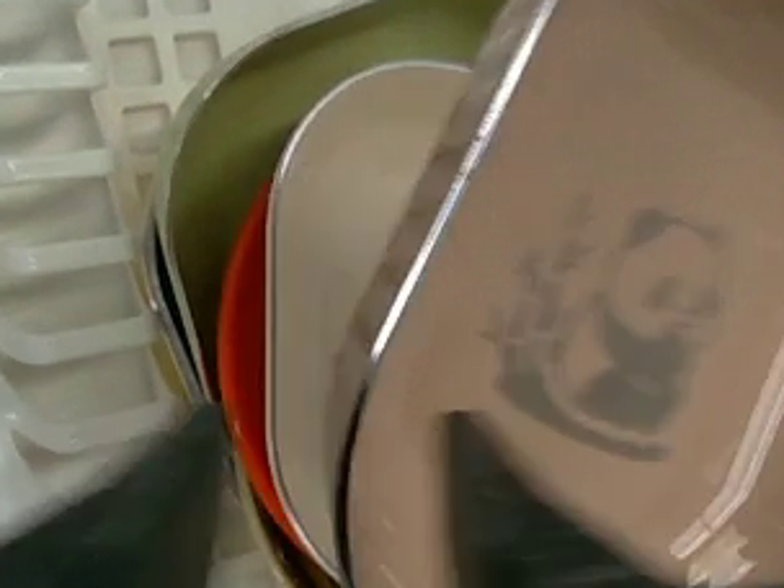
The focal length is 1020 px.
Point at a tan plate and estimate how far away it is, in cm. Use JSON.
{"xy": [349, 171], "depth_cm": 25.5}
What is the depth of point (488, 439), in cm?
12.9
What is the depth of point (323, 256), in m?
0.251
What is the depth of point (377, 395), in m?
0.159
